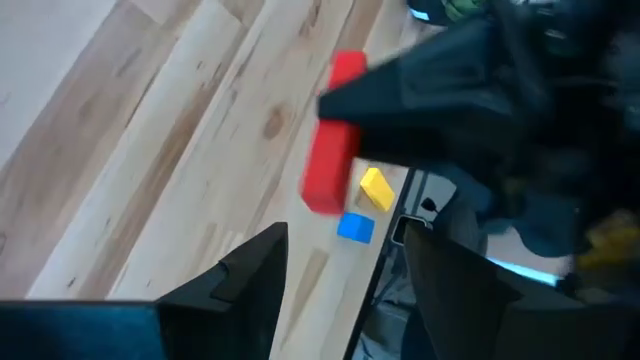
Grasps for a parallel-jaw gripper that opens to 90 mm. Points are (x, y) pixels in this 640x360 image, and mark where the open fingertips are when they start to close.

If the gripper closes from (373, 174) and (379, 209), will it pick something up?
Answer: No

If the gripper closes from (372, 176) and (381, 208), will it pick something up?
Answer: No

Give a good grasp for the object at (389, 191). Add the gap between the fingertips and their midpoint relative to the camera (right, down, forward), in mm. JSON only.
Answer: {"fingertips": [[361, 212], [391, 175]], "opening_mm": 80, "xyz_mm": [76, 14, 450]}

